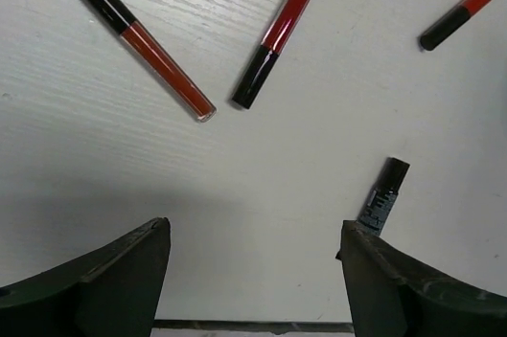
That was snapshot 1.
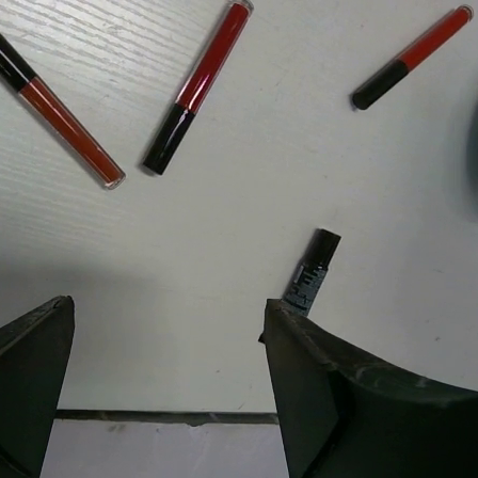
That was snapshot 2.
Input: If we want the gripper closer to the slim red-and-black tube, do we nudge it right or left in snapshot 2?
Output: right
